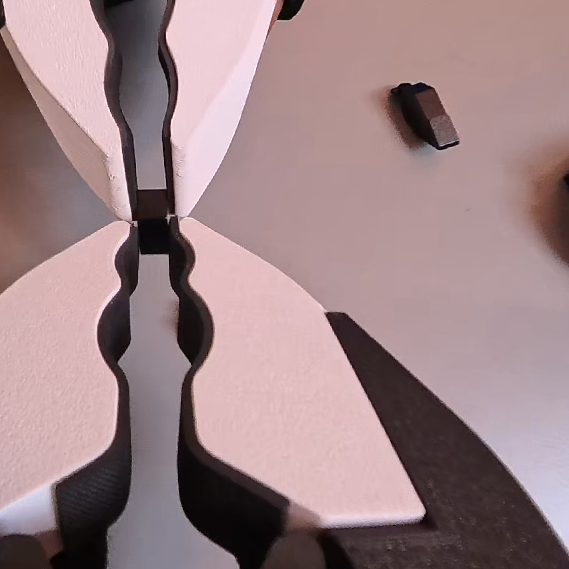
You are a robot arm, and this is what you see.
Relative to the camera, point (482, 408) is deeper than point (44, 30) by 8.6 centimetres.
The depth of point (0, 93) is 19.5 centimetres.
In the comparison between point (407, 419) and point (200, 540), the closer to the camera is point (407, 419).
